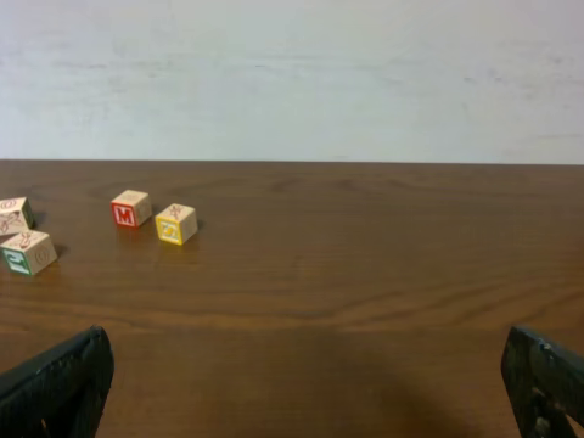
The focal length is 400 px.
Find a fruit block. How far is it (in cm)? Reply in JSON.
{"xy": [132, 207], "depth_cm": 42.4}
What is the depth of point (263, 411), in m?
0.258
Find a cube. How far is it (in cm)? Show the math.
Location: (27, 250)
Edges: (20, 233), (38, 270)
Apparent size = √((38 − 20)² + (270 − 233)²) = 41 px
Actual size ≈ 3.9 cm
Distance = focal length × actual size / apparent size = 400 × 3.9 / 41 = 38.0 cm
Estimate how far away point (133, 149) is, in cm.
59.1
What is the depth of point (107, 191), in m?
0.514
